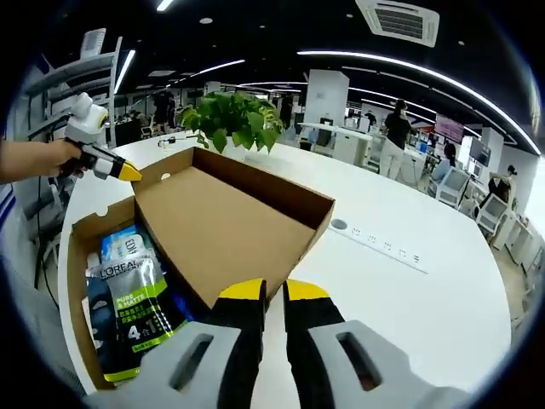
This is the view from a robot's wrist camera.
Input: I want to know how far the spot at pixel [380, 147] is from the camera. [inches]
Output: It's roughly 91.2 in from the lens.
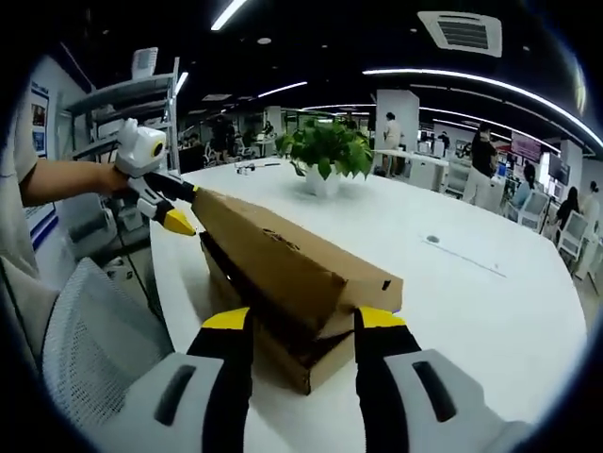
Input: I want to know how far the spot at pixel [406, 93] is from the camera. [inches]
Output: It's roughly 164.8 in from the lens.
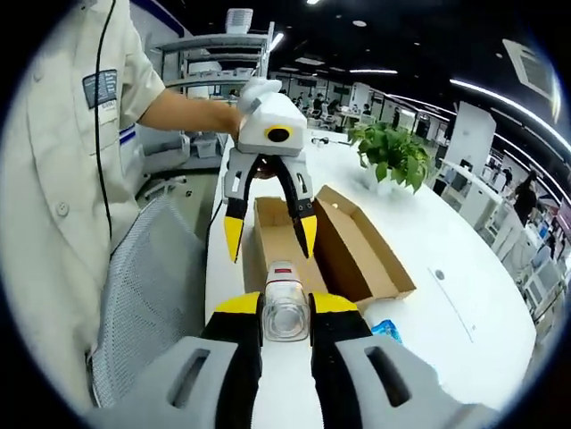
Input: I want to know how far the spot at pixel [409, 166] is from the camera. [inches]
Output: It's roughly 21.8 in from the lens.
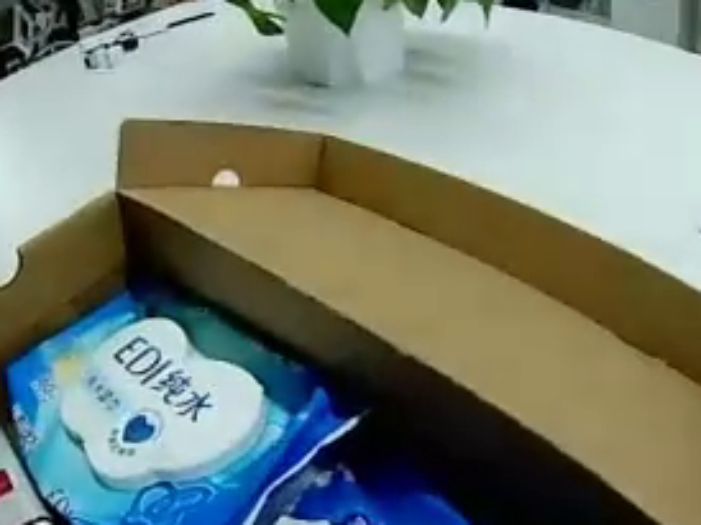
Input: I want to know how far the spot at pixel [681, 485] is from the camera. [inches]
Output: It's roughly 4.8 in from the lens.
